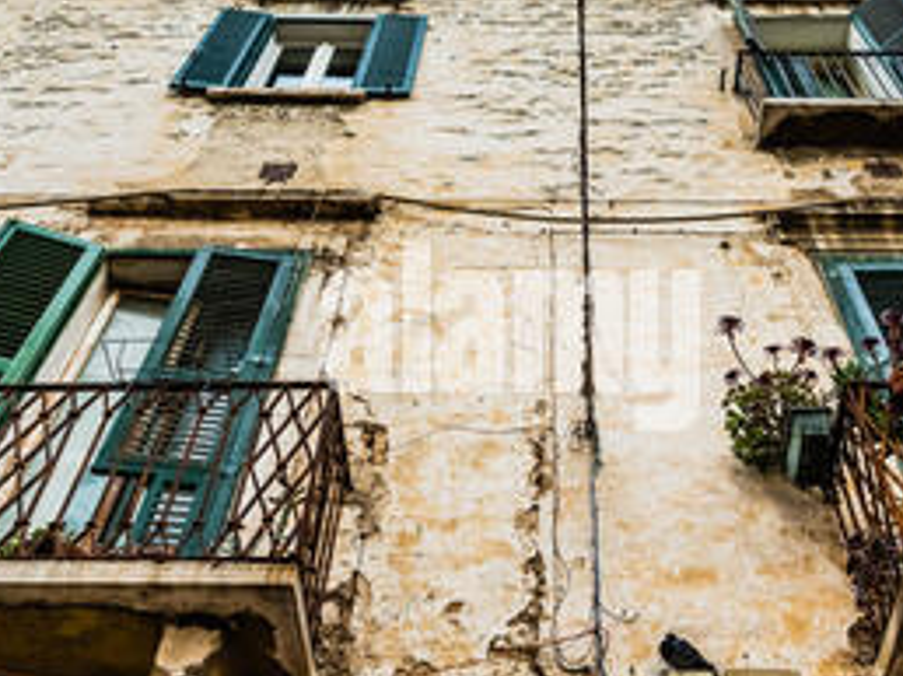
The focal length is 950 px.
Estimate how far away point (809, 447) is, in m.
4.500
